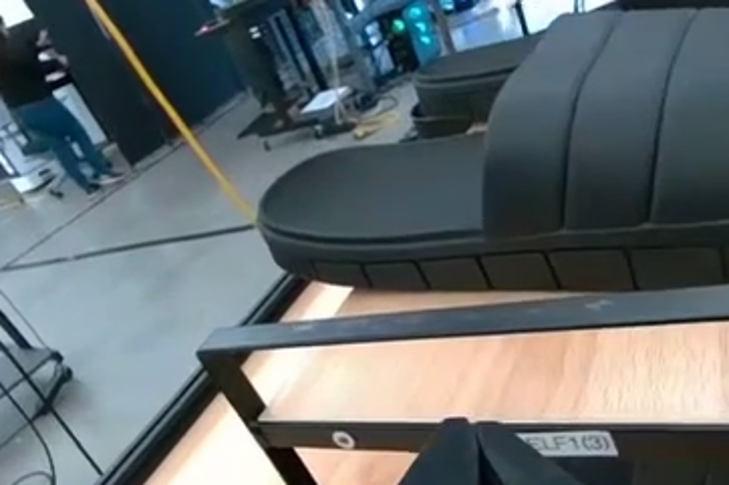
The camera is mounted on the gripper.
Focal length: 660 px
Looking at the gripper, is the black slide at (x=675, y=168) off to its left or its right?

Right.

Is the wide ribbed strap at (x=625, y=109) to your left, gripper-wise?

Nope.

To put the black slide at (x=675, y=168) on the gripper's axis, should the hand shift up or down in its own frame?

Up.

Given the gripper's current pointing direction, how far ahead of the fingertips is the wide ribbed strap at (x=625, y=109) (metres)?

About 0.096 metres.

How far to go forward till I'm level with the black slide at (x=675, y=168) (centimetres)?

About 8.4 centimetres.

